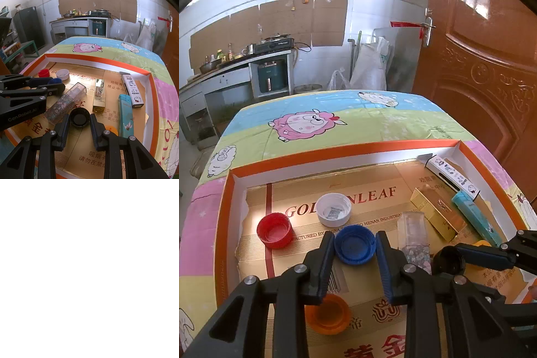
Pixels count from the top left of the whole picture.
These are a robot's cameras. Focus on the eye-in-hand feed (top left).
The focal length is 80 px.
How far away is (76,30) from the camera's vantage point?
5.110 ft

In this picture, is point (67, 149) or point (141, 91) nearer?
point (67, 149)

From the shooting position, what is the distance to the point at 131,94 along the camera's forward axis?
142 millimetres

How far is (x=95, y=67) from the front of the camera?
0.681 ft

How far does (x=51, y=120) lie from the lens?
10.7cm

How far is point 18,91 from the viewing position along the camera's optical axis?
0.07 m

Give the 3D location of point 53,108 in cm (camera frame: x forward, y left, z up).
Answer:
(11.6, 5.3, -2.9)

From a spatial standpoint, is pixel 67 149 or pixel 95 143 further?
pixel 67 149

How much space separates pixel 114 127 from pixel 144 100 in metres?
0.09

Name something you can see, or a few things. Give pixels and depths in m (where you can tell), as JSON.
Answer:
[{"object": "yellow-orange cap", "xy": [111, 130]}, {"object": "black cap", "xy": [80, 118], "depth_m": 0.119}, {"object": "teal lighter", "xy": [126, 115], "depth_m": 0.115}, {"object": "floral clear bottle", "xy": [65, 102]}, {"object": "white Hello Kitty box", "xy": [133, 91], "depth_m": 0.146}, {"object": "gold lipstick box", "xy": [99, 95], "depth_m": 0.129}]

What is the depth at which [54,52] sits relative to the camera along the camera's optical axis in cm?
29.6

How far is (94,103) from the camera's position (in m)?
0.12

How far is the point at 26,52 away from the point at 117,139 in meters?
2.80

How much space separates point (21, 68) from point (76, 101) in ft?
5.73

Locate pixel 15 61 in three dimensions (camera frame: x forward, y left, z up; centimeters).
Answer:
(130.7, 166.2, 68.0)

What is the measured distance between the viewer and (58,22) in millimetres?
1236

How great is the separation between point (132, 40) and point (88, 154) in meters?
1.26

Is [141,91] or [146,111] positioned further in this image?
[141,91]
